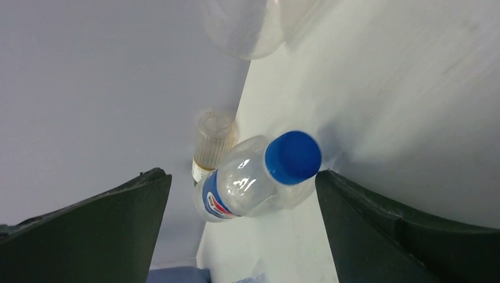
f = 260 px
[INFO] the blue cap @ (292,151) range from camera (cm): 14.4
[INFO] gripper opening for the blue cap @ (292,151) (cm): 3.2
